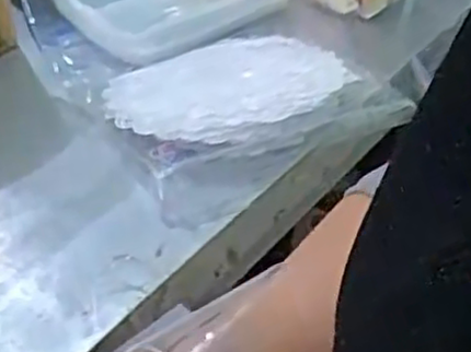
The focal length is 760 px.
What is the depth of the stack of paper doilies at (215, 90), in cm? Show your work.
Opposite edges: (119, 129), (337, 56)
Physical span ≈ 19.4 cm
Span in the image = √((337 − 119)² + (129 − 56)²) = 230 px
Distance = focal length × physical span / span in the image = 760 × 19.4 / 230 = 64.1 cm
